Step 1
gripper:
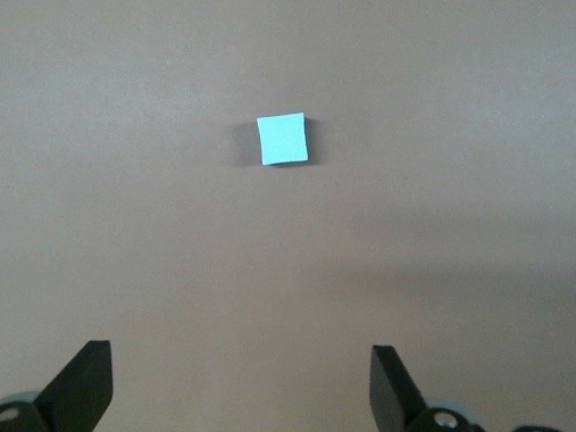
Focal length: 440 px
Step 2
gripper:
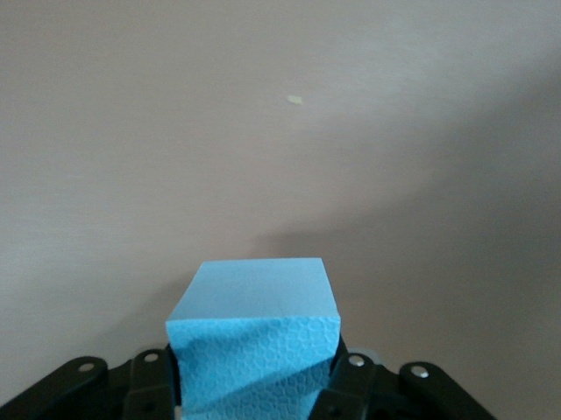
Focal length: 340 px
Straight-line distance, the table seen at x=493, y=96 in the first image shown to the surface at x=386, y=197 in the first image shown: 20.3 cm.
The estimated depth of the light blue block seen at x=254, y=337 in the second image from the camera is 11.7 cm.
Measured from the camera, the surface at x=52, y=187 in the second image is 21.4 cm away.
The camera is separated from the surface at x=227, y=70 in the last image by 21.9 cm.
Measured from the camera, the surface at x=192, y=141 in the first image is 62.2 cm away.
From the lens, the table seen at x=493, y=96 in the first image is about 61.9 cm away.
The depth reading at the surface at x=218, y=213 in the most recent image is 22.5 cm.
